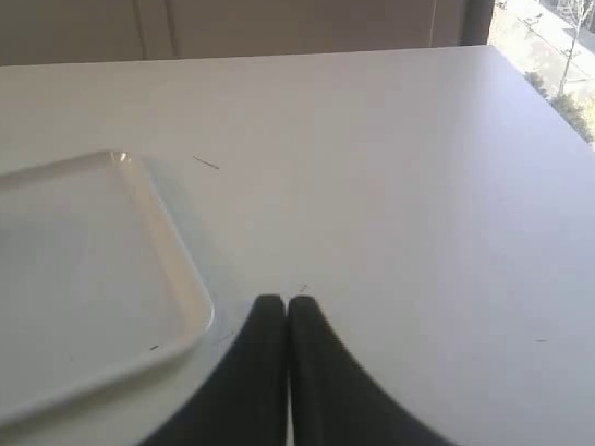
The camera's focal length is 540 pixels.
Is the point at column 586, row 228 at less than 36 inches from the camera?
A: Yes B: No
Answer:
A
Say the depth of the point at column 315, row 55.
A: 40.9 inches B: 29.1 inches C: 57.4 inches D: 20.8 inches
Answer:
B
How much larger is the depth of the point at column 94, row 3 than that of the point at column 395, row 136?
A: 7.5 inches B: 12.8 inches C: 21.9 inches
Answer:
A
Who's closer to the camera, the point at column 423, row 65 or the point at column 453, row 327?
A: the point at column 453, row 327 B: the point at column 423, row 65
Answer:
A
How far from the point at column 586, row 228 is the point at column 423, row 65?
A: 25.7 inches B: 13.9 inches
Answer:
B
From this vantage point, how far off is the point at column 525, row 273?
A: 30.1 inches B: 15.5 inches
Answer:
B
